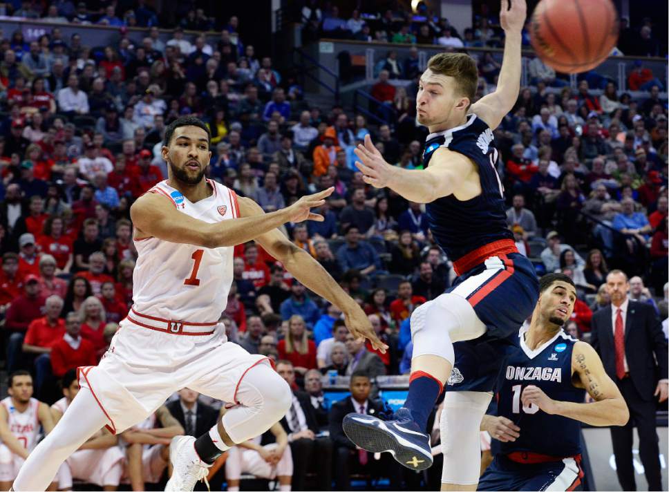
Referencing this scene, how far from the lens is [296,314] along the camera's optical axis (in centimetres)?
1146

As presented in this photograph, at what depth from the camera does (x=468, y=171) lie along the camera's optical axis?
4418 millimetres

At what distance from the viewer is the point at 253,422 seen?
5.02m

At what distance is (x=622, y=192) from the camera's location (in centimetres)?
1673

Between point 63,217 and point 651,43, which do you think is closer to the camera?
point 63,217

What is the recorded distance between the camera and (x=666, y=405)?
415 inches

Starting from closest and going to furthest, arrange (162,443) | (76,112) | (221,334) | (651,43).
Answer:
(221,334) < (162,443) < (76,112) < (651,43)

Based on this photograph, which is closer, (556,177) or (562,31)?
(562,31)

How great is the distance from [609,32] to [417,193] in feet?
8.57

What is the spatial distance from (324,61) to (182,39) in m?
3.47

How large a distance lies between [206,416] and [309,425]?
113 cm

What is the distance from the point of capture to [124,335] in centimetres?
511

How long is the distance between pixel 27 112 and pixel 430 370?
466 inches

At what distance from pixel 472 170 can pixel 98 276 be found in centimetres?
742

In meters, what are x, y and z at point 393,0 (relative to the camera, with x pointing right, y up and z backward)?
(1.47, 6.10, -23.17)

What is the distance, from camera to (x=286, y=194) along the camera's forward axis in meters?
14.1

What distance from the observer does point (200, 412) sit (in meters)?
9.39

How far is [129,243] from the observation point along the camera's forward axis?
38.4ft

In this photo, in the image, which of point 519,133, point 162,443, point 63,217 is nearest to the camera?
point 162,443

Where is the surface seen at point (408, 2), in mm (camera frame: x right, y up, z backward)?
(1662, 5451, -20891)

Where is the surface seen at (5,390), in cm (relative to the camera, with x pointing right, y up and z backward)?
(-362, -159, -1026)

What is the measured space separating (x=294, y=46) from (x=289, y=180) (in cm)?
806
